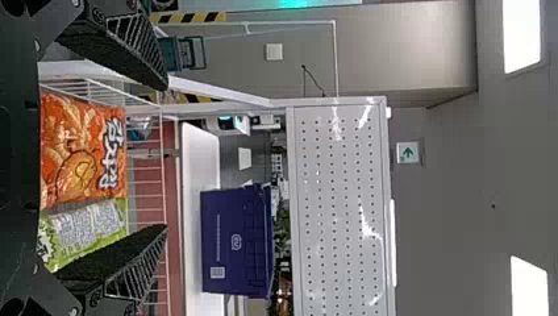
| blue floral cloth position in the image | No blue floral cloth in this image |
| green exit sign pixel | (407, 153) |
